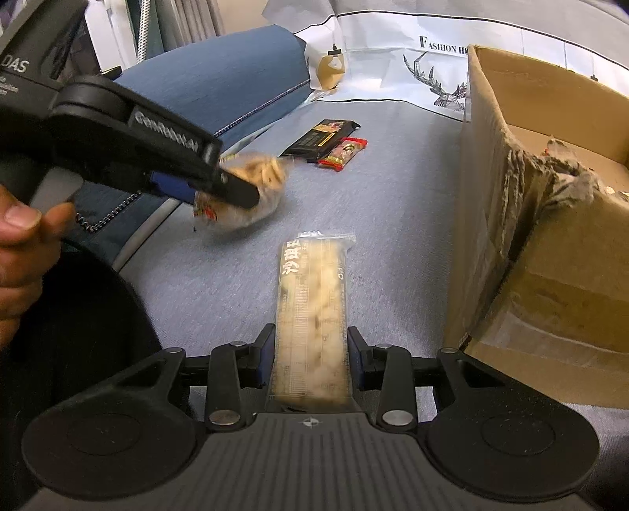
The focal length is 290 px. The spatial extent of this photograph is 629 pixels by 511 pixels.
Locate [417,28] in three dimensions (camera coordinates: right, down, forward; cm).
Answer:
(21.1, -46.6, 41.4)

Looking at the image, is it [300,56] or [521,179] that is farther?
[300,56]

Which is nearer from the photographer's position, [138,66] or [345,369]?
[345,369]

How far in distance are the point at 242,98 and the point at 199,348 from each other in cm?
35.2

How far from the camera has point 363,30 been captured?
454 millimetres

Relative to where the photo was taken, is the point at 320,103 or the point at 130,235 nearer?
the point at 130,235

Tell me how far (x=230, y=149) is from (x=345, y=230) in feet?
0.766

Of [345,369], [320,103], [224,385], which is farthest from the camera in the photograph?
[320,103]

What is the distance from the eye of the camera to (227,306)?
0.199 m

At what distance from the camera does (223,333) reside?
0.599ft

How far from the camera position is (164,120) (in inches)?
4.24

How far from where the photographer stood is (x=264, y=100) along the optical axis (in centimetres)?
41.4

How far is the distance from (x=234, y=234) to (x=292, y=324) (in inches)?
5.71

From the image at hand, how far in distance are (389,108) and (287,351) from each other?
0.400 metres

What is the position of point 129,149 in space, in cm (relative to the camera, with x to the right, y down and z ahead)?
(-8.0, -5.0, 10.5)

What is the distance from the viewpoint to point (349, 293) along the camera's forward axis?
0.194 metres

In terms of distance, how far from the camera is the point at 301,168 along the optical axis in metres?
0.313

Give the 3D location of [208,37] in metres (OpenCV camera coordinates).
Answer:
(-0.350, -0.772, 0.736)

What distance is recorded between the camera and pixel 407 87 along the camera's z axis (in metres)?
0.477

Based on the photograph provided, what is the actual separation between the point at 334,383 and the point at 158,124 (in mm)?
135

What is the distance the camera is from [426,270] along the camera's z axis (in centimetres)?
20.0

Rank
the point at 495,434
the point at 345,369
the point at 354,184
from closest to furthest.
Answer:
1. the point at 495,434
2. the point at 345,369
3. the point at 354,184

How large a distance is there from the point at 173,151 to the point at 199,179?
30mm
